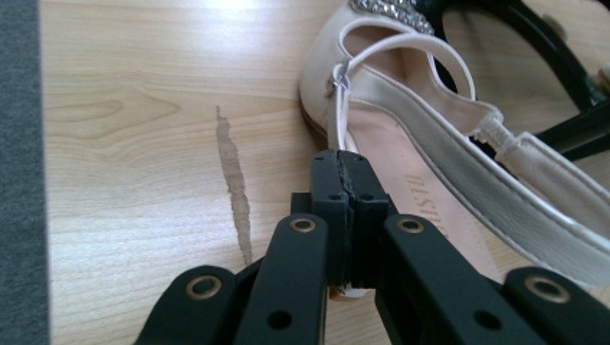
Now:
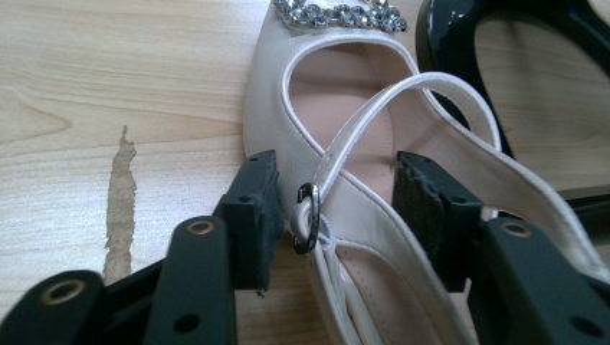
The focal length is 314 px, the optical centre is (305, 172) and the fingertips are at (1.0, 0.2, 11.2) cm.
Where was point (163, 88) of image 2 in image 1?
[236, 77]
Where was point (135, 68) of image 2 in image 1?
[213, 63]
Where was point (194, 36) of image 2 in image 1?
[248, 36]
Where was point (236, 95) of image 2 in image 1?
[291, 79]
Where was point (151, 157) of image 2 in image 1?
[241, 127]
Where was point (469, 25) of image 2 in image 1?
[437, 16]
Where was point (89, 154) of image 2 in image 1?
[199, 128]
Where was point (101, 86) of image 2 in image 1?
[193, 78]
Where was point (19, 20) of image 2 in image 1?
[121, 31]
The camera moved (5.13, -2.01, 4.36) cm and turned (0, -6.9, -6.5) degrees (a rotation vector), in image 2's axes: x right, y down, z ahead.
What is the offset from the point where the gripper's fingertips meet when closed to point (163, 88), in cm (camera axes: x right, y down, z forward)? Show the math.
In image 1: (236, 77)
Lens distortion: small
With the camera's turn undone = (236, 77) rotated by (0, 6.9, 6.5) degrees = (286, 74)
Parallax in x = 286 - 163 = 123 px
Pixels from centre = 286 - 305 = -19 px
Depth = (focal length * move right - pixels from centre * move ahead) / parallax = (314 * 5.13 - (-19) * 4.36) / 123 = (1610.82 - (-82.84)) / 123 = 1693.66 / 123 = 13.8 cm
Right of the camera = (x - centre x) * depth / focal length = (163 - 305) * 13.8 / 314 = -6.2 cm
Down from the camera = (y - centre y) * depth / focal length = (88 - 172) * 13.8 / 314 = -3.7 cm
Offset = (right, down, depth) - fingertips = (-6.2, -3.7, 13.8) - (1.0, 0.2, 11.2) = (-7.2, -3.9, 2.6) cm
Between the fingers? no
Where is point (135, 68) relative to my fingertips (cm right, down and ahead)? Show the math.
In image 1: (213, 63)
Lens distortion: small
With the camera's turn undone = (213, 63) rotated by (0, 6.9, 6.5) degrees = (265, 58)
Parallax in x = 265 - 135 = 130 px
Pixels from centre = 265 - 305 = -40 px
Depth = (focal length * move right - pixels from centre * move ahead) / parallax = (314 * 5.13 - (-40) * 4.36) / 130 = (1610.82 - (-174.4)) / 130 = 1785.22 / 130 = 13.7 cm
Right of the camera = (x - centre x) * depth / focal length = (135 - 305) * 13.7 / 314 = -7.4 cm
Down from the camera = (y - centre y) * depth / focal length = (68 - 172) * 13.7 / 314 = -4.5 cm
Offset = (right, down, depth) - fingertips = (-7.4, -4.5, 13.7) - (1.0, 0.2, 11.2) = (-8.4, -4.7, 2.5) cm
Between the fingers? no
